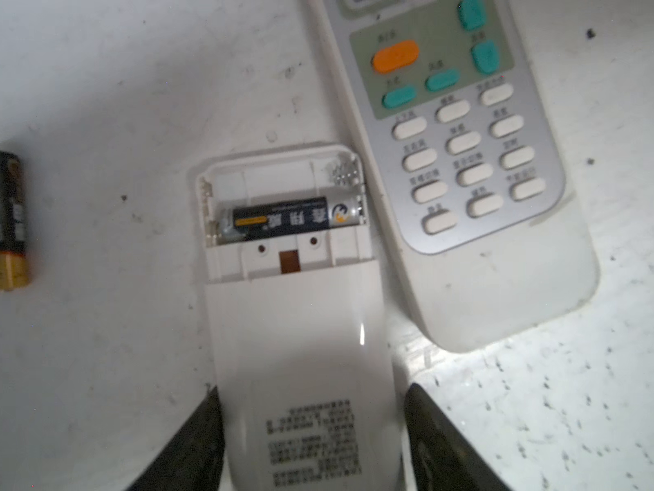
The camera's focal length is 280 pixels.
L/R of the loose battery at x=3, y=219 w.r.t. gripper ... Left
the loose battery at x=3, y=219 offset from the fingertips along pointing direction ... 2 centimeters
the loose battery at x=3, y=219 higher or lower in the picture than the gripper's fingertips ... Higher
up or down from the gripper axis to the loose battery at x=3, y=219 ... Up
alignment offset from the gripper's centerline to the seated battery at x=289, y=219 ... 1 centimeter left and 6 centimeters up
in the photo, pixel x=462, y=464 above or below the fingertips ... Below
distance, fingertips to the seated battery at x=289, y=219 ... 6 centimeters
